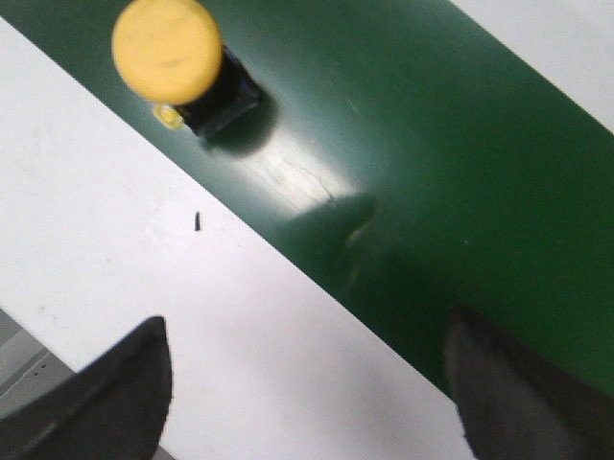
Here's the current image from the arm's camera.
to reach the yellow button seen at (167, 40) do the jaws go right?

Nope.

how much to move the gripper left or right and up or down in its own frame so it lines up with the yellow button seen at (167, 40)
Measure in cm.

4.2 left / 7.1 up

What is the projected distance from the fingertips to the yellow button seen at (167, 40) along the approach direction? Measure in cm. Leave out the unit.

4.7

